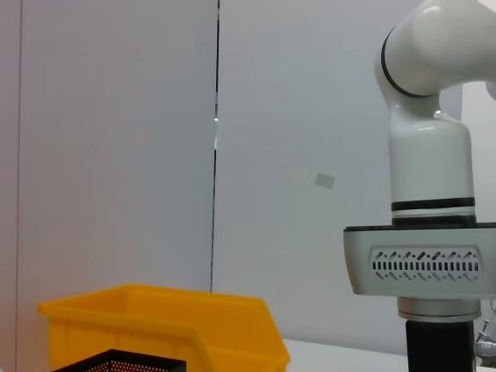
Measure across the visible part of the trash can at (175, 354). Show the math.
Physical size ≈ 23.9 cm
Edge pixels: (48, 340), (286, 367)
Apparent size = √((286 − 48)² + (367 − 340)²) = 240 px
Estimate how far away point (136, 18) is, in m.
0.73
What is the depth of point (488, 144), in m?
2.39
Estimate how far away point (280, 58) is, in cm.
88.6
